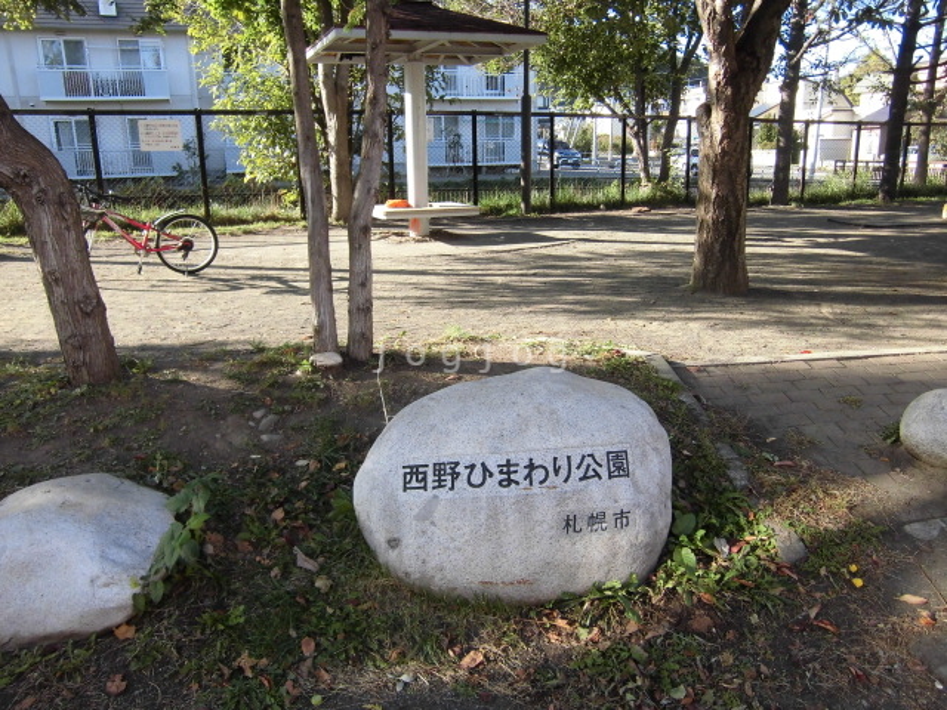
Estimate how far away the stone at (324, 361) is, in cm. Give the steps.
Edges: (308, 362), (343, 359)
Physical size ≈ 19.3 cm
Size in the image = √((343 − 308)² + (362 − 359)²) = 35 px
Focal length ≈ 710 px
Depth = focal length × physical size ÷ size in the image = 710 × 19.3 ÷ 35 = 391.5 cm
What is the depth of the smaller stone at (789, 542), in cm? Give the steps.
Edges: (775, 520), (789, 565)
Physical size ≈ 17.2 cm
Size in the image = √((789 − 775)² + (565 − 520)²) = 47 px
Depth = focal length × physical size ÷ size in the image = 710 × 17.2 ÷ 47 = 259.8 cm
